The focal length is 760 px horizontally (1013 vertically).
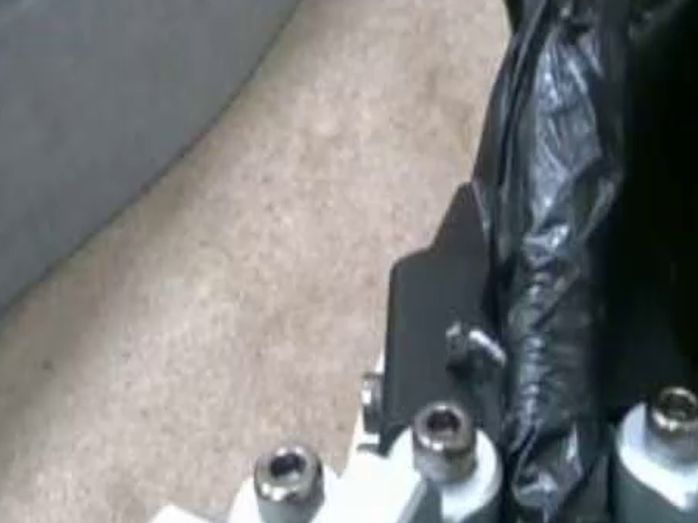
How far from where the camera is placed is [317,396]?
526 mm

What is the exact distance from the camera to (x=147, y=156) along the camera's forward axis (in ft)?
2.195

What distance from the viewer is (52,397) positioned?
57.6 cm

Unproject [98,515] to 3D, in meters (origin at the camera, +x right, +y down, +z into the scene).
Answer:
(-0.161, 0.124, 0.510)

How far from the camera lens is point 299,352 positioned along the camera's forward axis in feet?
1.803

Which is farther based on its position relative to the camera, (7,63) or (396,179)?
(396,179)

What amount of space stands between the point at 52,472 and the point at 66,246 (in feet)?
0.535

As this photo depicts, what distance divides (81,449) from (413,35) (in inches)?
15.93

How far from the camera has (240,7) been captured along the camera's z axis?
703mm

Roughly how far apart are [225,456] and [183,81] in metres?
0.270

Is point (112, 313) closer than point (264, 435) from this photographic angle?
No

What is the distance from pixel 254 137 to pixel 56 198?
170mm

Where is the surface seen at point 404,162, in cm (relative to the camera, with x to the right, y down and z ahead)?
(4.8, -6.2, 63.5)

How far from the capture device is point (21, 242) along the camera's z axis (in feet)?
2.015

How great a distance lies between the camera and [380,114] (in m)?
0.675

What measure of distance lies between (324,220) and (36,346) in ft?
0.765

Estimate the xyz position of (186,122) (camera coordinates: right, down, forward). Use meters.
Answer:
(-0.142, -0.093, 0.689)

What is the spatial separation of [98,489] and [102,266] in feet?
0.545

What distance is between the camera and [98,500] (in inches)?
20.33

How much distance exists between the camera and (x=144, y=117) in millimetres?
652
